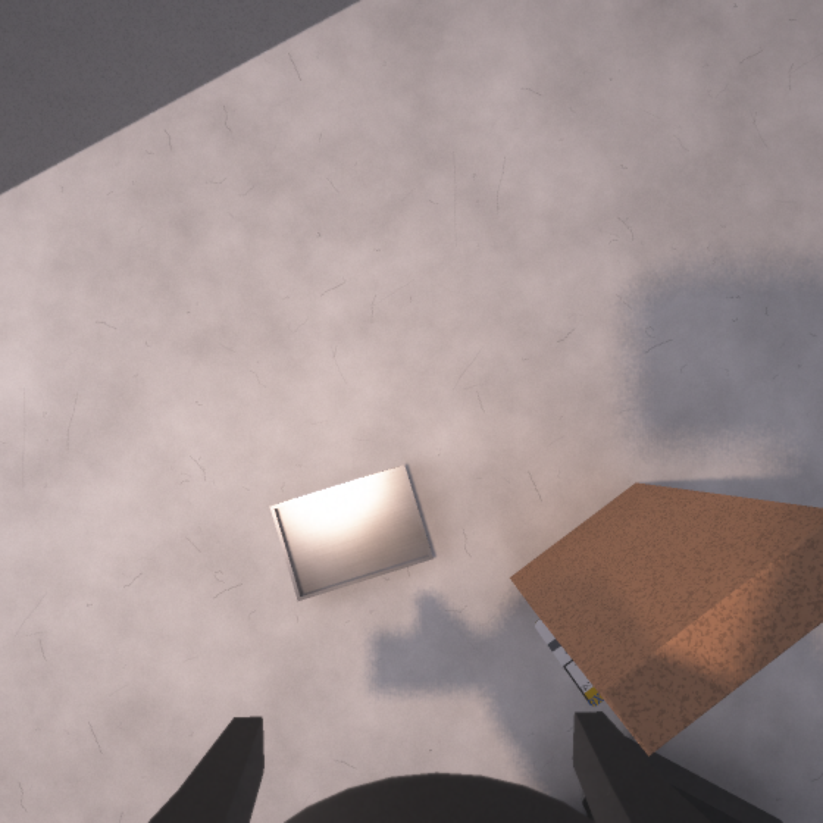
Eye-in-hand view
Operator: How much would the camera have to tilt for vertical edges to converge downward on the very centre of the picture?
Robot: 3 degrees
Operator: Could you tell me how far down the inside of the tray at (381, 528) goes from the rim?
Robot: 0.8 cm
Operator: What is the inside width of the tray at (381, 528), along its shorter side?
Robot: 4.8 cm
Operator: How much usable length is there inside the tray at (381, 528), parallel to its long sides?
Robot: 7.0 cm
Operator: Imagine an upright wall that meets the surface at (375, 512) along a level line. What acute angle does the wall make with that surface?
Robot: 90 degrees
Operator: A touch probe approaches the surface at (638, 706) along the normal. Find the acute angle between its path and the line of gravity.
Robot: 0 degrees
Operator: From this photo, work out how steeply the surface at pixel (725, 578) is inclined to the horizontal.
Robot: 90 degrees
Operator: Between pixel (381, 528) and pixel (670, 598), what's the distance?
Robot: 18.1 cm
